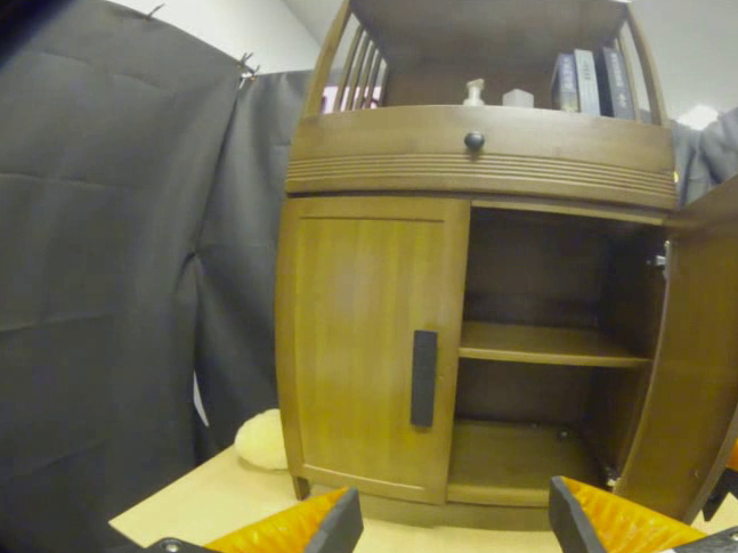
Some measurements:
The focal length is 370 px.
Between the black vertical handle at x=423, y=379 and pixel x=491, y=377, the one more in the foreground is the black vertical handle at x=423, y=379.
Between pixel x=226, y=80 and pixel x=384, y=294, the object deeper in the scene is pixel x=226, y=80.
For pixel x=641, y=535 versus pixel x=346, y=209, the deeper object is pixel x=346, y=209.
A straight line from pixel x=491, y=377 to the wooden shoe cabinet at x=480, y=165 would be 61 centimeters long.
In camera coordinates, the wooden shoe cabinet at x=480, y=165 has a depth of 48 centimeters.
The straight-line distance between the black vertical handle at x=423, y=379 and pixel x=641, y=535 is 41 centimeters.
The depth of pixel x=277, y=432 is 71 centimeters.
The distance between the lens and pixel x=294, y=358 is 57 centimeters.
